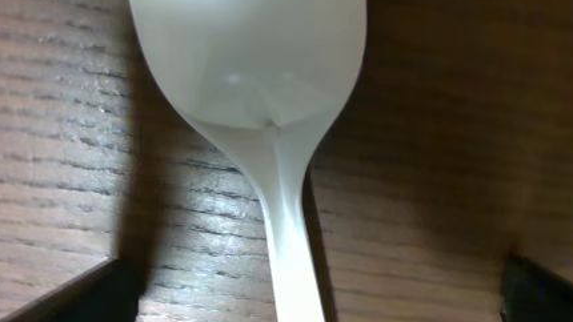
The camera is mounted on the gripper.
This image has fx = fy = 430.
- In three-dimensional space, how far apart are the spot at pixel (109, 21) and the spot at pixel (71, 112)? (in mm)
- 20 mm.
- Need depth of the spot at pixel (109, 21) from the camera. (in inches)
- 3 in.
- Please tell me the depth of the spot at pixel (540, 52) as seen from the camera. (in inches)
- 3 in.
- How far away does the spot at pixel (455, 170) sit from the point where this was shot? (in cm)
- 8 cm.
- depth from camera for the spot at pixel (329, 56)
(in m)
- 0.07 m.
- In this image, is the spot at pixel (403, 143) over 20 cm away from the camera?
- Nope.
